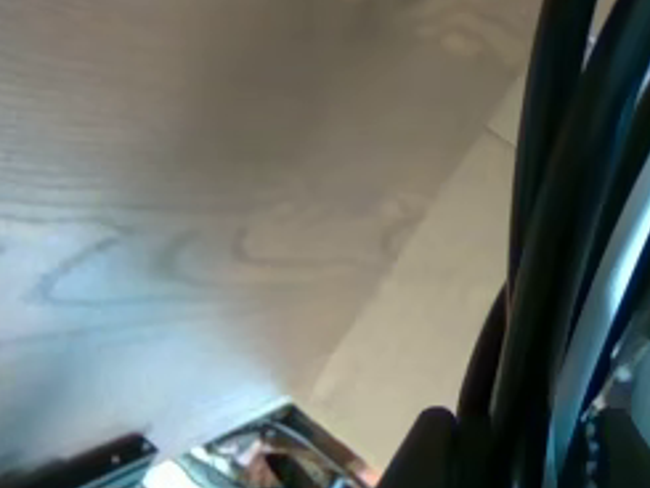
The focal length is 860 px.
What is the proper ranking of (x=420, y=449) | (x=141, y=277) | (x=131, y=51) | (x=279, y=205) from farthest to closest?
(x=279, y=205), (x=141, y=277), (x=131, y=51), (x=420, y=449)

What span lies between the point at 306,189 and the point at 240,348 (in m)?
0.19

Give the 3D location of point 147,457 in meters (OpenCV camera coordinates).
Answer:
(-0.134, 0.167, 0.755)

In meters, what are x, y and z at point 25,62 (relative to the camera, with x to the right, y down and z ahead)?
(-0.120, -0.076, 0.387)

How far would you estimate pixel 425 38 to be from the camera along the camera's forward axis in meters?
0.69

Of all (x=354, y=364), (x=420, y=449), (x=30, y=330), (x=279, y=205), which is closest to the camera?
(x=420, y=449)

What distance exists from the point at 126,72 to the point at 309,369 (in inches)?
25.48

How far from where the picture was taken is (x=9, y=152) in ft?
1.37

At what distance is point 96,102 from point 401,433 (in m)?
0.72

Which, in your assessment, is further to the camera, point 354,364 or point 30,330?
point 354,364

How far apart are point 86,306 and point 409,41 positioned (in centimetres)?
29.7

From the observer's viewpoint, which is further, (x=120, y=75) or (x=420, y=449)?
(x=120, y=75)

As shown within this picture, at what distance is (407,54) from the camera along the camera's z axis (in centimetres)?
68.0

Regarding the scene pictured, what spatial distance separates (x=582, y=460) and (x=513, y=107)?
0.93 meters

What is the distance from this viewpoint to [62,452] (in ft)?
2.19

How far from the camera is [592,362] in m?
0.09

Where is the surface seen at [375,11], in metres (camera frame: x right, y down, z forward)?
(0.034, -0.160, 0.592)

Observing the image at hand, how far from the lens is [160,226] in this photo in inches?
22.24

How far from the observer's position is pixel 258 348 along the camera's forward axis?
0.86 m

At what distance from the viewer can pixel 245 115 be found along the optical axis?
55.1 cm

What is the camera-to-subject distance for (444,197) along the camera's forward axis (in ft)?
3.34

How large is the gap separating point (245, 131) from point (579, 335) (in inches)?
19.17

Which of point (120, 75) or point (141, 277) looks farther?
point (141, 277)
